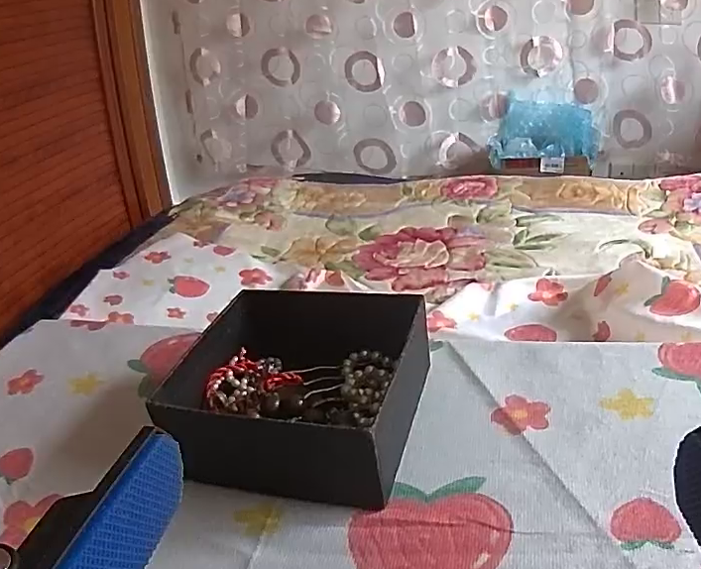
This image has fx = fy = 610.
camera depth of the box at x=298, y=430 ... 0.29 metres
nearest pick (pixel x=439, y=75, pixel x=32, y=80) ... pixel x=32, y=80
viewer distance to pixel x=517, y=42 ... 1.95 metres
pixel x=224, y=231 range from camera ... 1.35 metres
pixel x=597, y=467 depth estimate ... 0.30 metres
